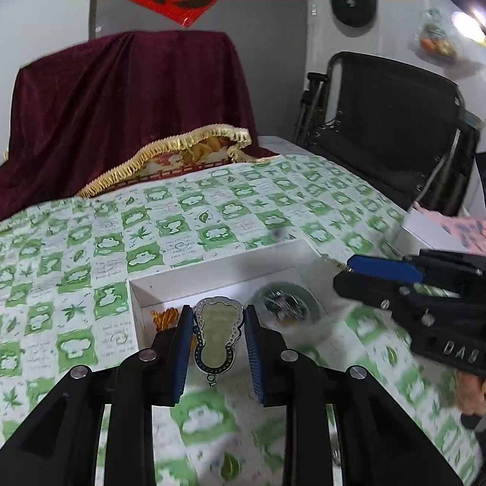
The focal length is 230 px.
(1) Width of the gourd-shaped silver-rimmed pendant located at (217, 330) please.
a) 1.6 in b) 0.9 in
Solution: b
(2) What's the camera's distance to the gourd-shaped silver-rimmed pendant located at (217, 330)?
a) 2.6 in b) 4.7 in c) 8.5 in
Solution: b
